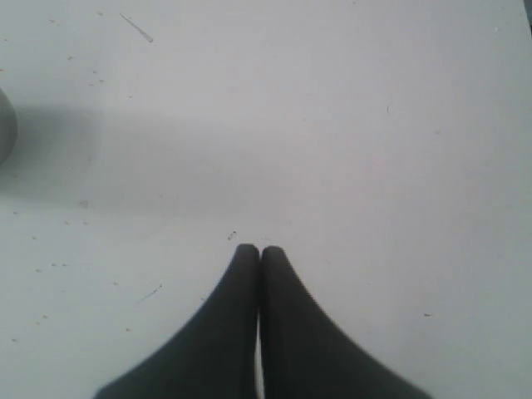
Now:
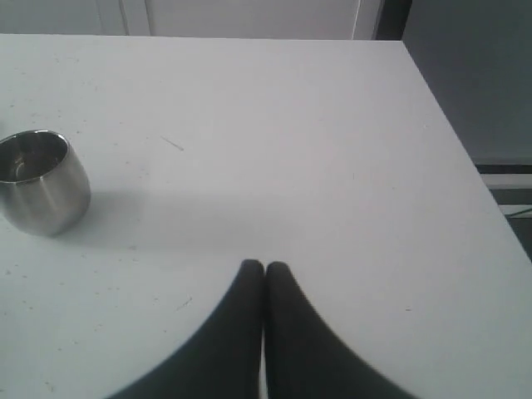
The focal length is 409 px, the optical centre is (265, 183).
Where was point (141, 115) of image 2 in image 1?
out of view
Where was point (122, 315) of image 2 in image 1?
[71, 305]
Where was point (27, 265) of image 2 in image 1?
out of view
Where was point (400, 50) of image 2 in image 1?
out of view
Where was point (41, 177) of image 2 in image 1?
out of view
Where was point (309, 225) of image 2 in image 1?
[321, 183]
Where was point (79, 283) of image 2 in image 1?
[11, 253]
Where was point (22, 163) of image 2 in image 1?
out of view
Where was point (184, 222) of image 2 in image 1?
[152, 167]
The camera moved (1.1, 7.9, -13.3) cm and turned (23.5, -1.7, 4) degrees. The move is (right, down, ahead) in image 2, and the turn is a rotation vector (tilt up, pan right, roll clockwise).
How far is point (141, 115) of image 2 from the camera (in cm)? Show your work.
Match in image 1: out of view, so can't triangulate
Depth by eye ≈ 56.7 cm
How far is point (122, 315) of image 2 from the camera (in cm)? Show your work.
Match in image 1: (71, 305)
Lens distortion: small
With the camera's turn undone = (71, 305) rotated by (-23.5, 1.7, -4) degrees = (56, 542)
Parallax in y = 542 − 315 = 227 px
Pixels from centre = 542 − 183 = 359 px
Depth = (focal length × move down − pixels from centre × move ahead) ÷ parallax = (409 × 7.9 − 359 × (-13.3)) ÷ 227 = (3231.1 − (-4774.7)) ÷ 227 = 8005.8 ÷ 227 = 35.3 cm
